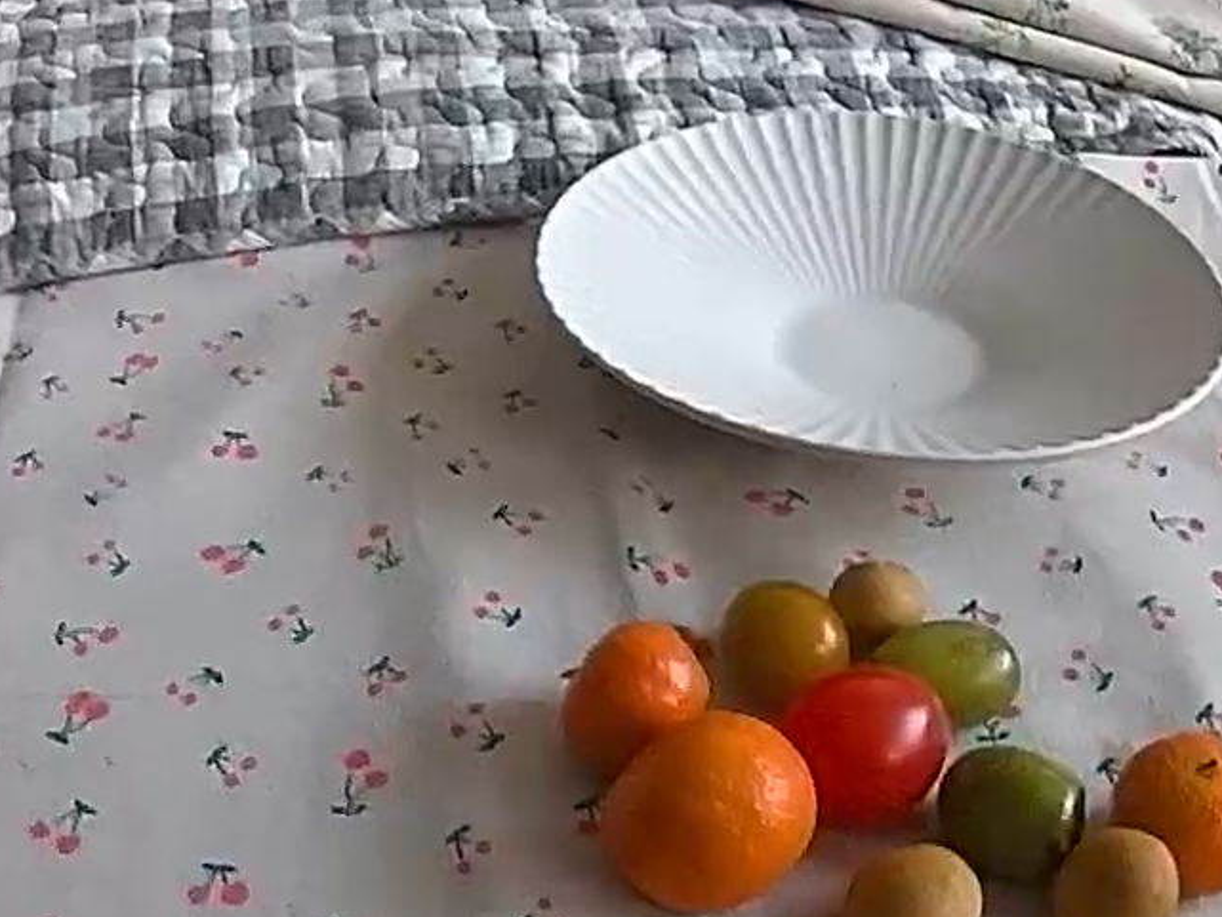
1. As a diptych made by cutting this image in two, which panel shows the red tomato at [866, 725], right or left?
right
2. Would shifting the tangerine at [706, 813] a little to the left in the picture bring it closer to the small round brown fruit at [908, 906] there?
no
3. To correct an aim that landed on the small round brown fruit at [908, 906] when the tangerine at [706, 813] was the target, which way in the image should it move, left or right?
left
